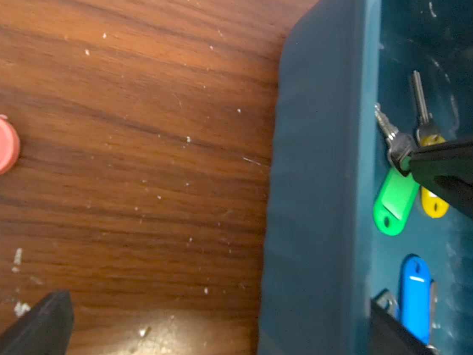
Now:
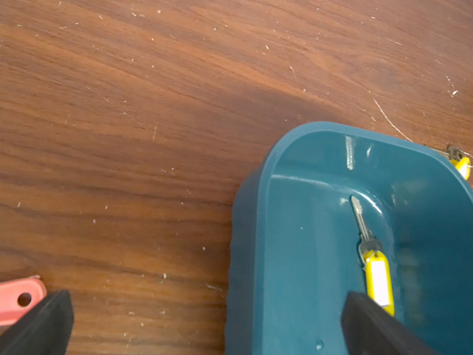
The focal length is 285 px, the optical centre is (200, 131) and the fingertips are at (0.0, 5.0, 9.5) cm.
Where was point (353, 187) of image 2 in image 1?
[418, 57]
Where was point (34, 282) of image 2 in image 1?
out of view
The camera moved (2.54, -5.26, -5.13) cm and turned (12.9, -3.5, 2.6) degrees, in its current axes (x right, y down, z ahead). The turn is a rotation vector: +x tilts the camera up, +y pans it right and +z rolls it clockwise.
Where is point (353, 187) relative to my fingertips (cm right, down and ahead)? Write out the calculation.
Same point in image 1: (418, 57)
Lens distortion: small
With the camera's turn undone = (418, 57) rotated by (-12.9, 3.5, -2.6) degrees = (436, 111)
Disparity in x = 436 − 353 = 83 px
Pixels from centre = 436 − 200 = 236 px
Depth = (focal length × move right − pixels from centre × move ahead) / disparity = (285 × 2.54 − 236 × (-5.13)) / 83 = (723.9 − (-1210.68)) / 83 = 1934.58 / 83 = 23.3 cm
Right of the camera ≈ 12.5 cm
Down from the camera ≈ 4.3 cm
Offset = (right, down, depth) − fingertips = (12.5, 4.3, 23.3) − (0.0, 5.0, 9.5) = (12.5, -0.7, 13.8) cm
Is that point where the fingertips would close? no
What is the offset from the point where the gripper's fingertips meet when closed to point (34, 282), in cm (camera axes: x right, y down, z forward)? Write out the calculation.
Same point in image 1: out of view, so can't triangulate
Estimated depth ≈ 15.0 cm
Right of the camera ≈ -8.8 cm
Down from the camera ≈ 7.4 cm
Offset = (right, down, depth) − fingertips = (-8.8, 7.4, 15.0) − (0.0, 5.0, 9.5) = (-8.8, 2.4, 5.5) cm
Is that point where the fingertips would close? no
